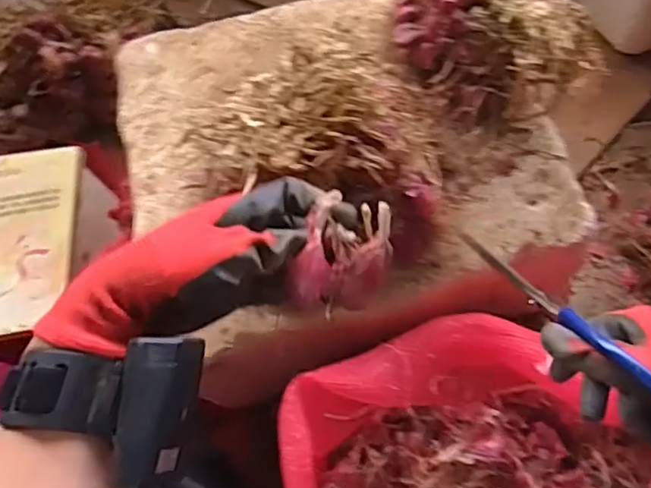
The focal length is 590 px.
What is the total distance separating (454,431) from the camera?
1.712ft

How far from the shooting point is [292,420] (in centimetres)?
47.6

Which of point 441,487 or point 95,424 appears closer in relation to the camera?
point 95,424

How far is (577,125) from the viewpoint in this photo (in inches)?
37.47

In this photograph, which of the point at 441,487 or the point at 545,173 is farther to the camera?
the point at 545,173

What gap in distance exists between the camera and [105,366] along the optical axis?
33.9cm

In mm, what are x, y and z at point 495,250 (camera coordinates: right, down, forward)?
(171, 6, 566)

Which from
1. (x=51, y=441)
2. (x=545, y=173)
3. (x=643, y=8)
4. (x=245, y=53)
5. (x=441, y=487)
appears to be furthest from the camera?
(x=643, y=8)

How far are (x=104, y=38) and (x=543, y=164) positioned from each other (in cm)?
72.1

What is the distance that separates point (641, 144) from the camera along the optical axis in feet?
2.961

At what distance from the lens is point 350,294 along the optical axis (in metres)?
0.382

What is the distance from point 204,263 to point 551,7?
1.298 feet

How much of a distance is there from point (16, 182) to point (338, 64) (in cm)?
53.2

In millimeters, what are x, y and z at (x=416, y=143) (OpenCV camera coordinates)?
(84, -91, 516)

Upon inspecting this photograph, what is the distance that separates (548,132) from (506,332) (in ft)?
0.774

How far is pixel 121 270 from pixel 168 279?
0.081 feet

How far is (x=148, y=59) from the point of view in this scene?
2.316ft

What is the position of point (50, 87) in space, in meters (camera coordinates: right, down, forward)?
(-0.403, -0.244, 0.969)

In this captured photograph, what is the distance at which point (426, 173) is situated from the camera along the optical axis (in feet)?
1.651

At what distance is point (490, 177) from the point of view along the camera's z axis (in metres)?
0.596

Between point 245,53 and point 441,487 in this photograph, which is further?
point 245,53

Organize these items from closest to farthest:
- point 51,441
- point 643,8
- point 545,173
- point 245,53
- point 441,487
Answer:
point 51,441, point 441,487, point 545,173, point 245,53, point 643,8

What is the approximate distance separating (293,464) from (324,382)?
6.5 cm
